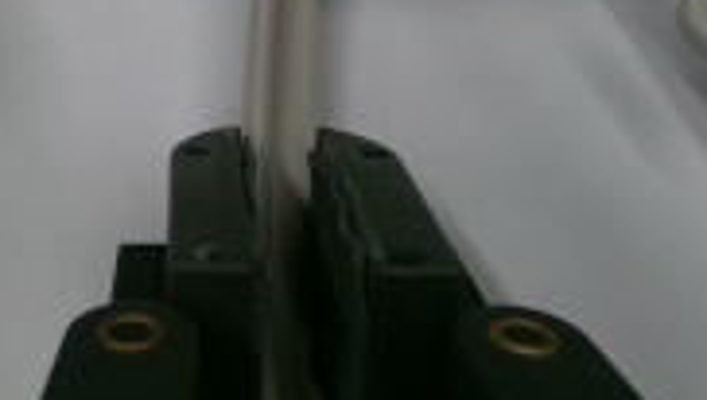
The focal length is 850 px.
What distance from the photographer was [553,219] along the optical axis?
12.8 cm

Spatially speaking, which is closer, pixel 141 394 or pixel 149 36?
pixel 141 394

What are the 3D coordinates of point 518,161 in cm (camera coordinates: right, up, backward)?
(2.3, 0.6, -13.1)

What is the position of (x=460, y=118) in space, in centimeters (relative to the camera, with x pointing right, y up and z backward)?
(1.5, 1.3, -13.2)

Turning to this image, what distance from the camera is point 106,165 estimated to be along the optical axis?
0.404 feet

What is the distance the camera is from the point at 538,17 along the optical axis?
140 mm

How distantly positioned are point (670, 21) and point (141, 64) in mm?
82

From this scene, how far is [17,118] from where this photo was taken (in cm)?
12.4

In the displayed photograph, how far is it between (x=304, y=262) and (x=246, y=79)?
29 millimetres

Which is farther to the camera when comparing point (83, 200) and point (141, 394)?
point (83, 200)

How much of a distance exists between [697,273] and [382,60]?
0.053 metres

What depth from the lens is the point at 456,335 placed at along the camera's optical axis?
0.233 feet

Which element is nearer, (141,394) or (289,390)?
(141,394)

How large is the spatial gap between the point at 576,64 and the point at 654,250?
1.20 inches

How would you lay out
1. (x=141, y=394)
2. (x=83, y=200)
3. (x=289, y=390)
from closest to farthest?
(x=141, y=394) → (x=289, y=390) → (x=83, y=200)

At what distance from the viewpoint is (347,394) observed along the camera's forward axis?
3.11 inches

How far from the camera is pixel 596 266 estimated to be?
0.415 feet

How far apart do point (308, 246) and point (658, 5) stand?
7.7cm

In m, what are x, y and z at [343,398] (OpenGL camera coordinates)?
(-0.001, -0.018, -0.080)

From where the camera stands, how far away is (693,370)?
0.403ft

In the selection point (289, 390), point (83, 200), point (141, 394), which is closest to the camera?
point (141, 394)

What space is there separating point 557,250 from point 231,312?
6.5 centimetres

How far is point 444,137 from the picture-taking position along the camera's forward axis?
131 mm
